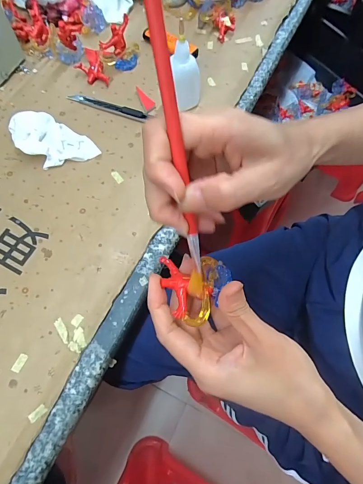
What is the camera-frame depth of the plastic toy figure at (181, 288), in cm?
23.0
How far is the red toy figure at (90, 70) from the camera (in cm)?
39.8
